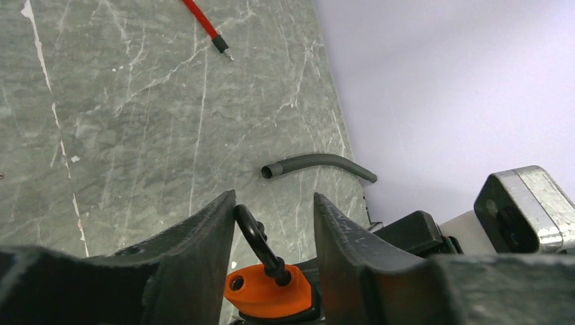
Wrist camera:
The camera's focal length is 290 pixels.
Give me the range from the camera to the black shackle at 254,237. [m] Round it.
0.13 metres
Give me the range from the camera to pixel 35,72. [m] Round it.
0.30 metres
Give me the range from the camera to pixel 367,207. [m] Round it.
0.80 metres
